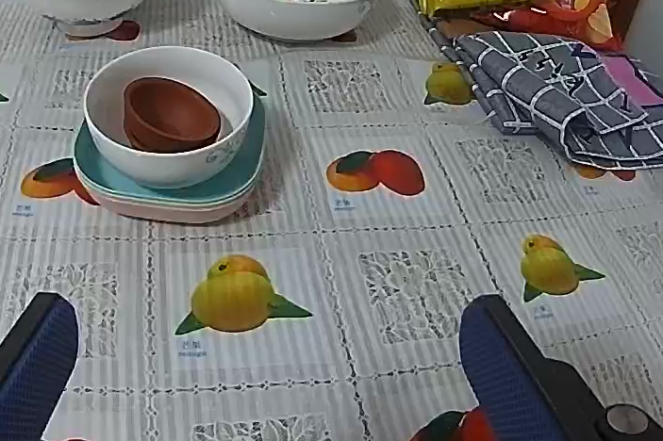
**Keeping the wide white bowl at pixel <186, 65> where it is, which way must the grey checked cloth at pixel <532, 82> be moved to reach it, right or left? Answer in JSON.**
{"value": "left"}

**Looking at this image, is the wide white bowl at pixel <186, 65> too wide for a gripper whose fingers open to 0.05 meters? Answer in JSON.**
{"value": true}

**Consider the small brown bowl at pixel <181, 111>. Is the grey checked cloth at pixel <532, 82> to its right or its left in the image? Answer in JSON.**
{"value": "right"}

